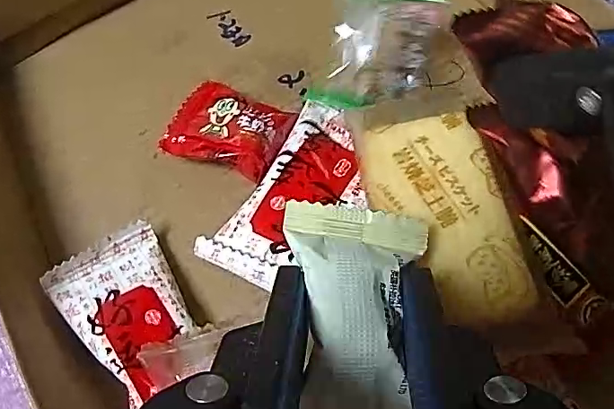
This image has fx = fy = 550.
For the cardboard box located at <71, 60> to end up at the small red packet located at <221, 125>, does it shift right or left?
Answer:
right
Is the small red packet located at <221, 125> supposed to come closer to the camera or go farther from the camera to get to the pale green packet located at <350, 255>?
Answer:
closer
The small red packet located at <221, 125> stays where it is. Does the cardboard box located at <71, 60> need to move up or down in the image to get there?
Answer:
down
